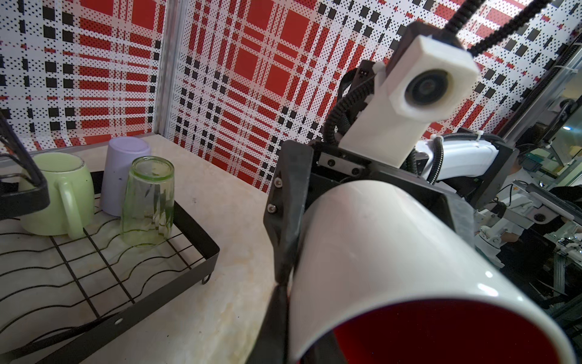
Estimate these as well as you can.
**I want to know how far pixel (238, 281) is from the camera.**
The depth is 16.6 inches.

**I want to know how far pixel (383, 25) is from the camera.**
The depth is 21.5 inches.

**I want to know how far pixel (96, 266) is from the camera.**
The depth is 12.7 inches.

**I want to know how far pixel (227, 279) is from the camera.**
The depth is 16.2 inches.

**I want to know how far pixel (302, 320) is from the camera.**
The depth is 2.8 inches.

**I want to know how far pixel (319, 103) is from the camera.**
The depth is 25.5 inches.

**How far does pixel (223, 312) lie from the point of view of this shot?**
Roughly 14.2 inches.

**What is the Euclidean distance between pixel (302, 320) and pixel (96, 266)?**
It comes to 16.3 inches.

